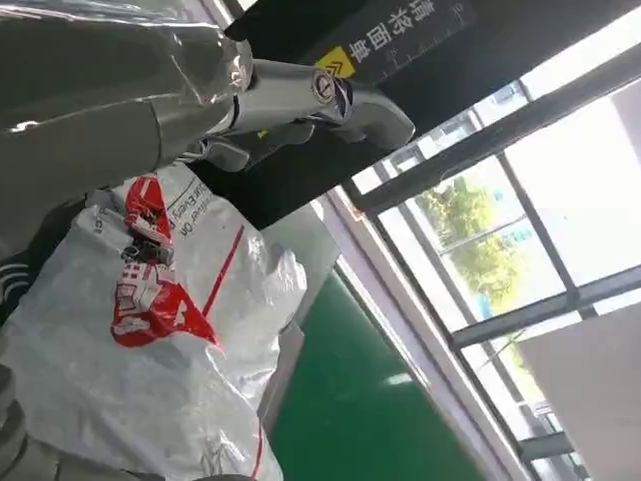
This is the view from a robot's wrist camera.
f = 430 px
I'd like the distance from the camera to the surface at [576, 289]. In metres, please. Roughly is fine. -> 2.13 m
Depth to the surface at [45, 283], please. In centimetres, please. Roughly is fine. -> 22 cm
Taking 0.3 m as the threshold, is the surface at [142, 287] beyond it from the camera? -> No
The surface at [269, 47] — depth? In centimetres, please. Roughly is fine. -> 33 cm
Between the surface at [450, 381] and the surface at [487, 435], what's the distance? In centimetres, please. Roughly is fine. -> 39 cm
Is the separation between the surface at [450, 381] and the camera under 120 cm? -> No
